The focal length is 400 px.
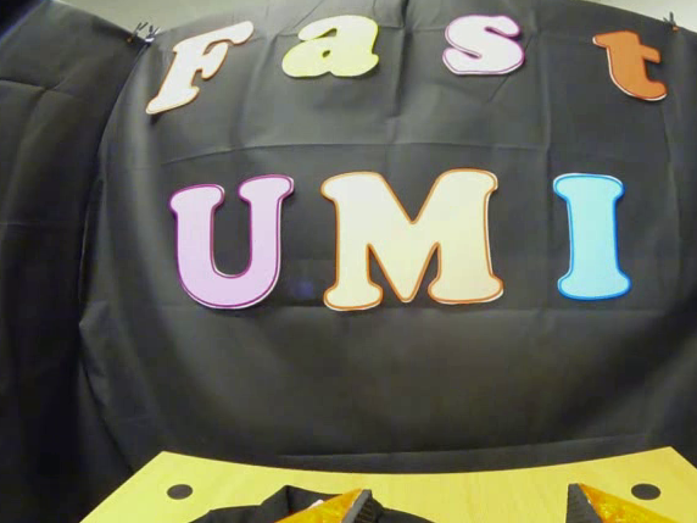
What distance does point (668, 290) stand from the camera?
67.2cm

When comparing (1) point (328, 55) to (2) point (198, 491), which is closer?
(2) point (198, 491)

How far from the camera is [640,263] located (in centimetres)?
69.8

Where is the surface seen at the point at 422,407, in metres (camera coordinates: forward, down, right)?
(0.737, 0.326, 0.140)

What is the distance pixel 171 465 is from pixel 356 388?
45.0 centimetres

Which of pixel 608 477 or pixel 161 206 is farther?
pixel 161 206

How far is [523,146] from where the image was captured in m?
0.787

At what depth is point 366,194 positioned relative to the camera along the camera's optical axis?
81.2 centimetres

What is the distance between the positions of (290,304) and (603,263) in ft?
2.126

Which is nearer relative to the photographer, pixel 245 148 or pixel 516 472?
pixel 516 472

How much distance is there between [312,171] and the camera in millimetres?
844

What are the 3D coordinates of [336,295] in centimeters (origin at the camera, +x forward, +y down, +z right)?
(78.8, 7.3, -2.2)

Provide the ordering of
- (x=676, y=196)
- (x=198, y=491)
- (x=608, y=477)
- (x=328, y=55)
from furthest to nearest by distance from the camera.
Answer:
(x=328, y=55), (x=676, y=196), (x=198, y=491), (x=608, y=477)

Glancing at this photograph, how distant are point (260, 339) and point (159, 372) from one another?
0.908ft

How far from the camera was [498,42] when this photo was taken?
2.752ft

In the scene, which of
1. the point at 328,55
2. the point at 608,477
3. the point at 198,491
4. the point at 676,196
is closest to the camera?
the point at 608,477

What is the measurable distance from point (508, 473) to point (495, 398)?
0.191 m

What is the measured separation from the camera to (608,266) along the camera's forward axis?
0.707 meters

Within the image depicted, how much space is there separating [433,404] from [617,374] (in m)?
0.414

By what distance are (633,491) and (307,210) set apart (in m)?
0.846

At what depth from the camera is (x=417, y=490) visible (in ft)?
1.812

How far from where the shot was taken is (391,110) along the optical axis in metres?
0.848

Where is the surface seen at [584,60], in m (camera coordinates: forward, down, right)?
(0.782, -0.628, 0.522)
